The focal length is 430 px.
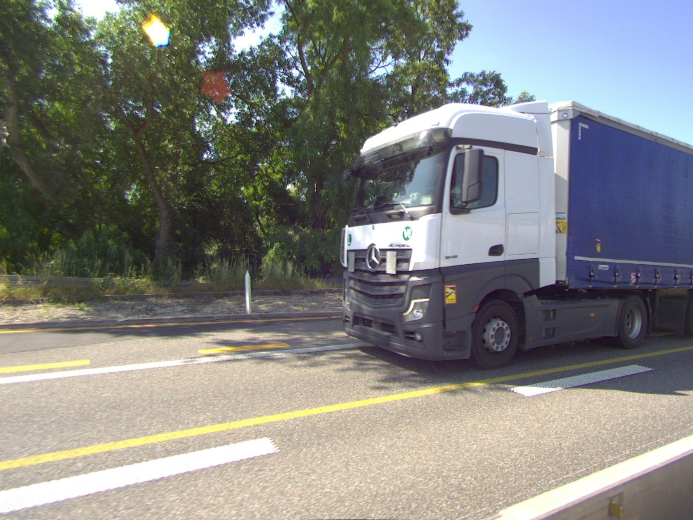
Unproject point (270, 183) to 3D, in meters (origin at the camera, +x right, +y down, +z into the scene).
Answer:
(-5.50, -5.28, 31.01)

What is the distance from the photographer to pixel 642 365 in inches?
249

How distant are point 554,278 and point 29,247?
2003 cm

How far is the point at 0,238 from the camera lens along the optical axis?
60.3 ft

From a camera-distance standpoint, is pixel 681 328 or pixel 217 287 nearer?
pixel 681 328

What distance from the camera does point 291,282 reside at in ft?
52.7

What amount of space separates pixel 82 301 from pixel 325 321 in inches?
249

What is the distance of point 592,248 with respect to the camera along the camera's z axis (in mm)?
7184

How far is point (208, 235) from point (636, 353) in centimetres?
2616

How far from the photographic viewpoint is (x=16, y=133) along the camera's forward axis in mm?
15903

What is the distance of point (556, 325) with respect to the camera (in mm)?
6835

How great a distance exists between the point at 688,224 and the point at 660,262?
1.41 m

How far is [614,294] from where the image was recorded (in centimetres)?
850

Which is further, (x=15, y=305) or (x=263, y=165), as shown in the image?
(x=263, y=165)

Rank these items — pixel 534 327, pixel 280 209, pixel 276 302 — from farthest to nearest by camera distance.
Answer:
pixel 280 209 > pixel 276 302 > pixel 534 327

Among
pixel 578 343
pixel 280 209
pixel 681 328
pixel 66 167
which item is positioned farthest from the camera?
pixel 280 209

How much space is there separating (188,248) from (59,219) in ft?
21.5

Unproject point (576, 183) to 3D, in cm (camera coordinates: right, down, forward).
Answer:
(377, -121, 692)

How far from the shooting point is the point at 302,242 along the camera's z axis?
64.5 feet

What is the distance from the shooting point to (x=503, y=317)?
20.0 ft

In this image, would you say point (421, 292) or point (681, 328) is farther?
point (681, 328)

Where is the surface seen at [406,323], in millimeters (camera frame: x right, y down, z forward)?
(998, 1014, 7105)

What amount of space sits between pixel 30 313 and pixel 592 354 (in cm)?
1164
